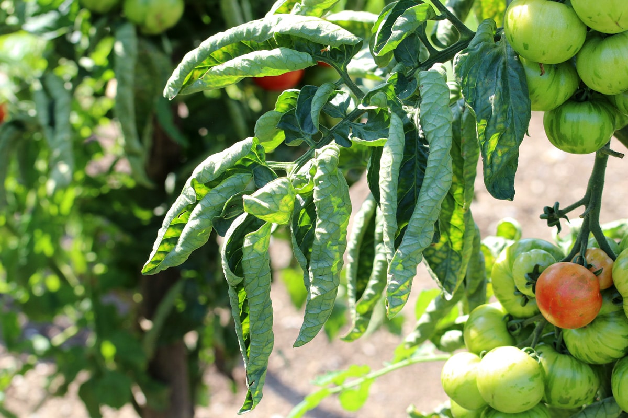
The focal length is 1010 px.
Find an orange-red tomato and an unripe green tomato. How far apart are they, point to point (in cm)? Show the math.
Orange-red tomato: pixel (568, 294), depth: about 69.5 cm
Unripe green tomato: pixel (580, 125), depth: about 66.8 cm
Offset across the image: about 11.4 cm
Depth offset = 69.5 - 66.8 = 2.7 cm
Total distance = sqrt(offset across the image^2 + depth offset^2) = sqrt(11.4^2 + 2.7^2) = 11.7 cm
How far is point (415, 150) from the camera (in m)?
0.643
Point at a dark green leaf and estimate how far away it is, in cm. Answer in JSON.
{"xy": [495, 105], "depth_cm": 63.8}
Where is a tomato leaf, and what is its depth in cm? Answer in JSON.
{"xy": [426, 188], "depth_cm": 59.2}
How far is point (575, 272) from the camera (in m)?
0.711
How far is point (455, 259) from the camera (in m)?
0.719
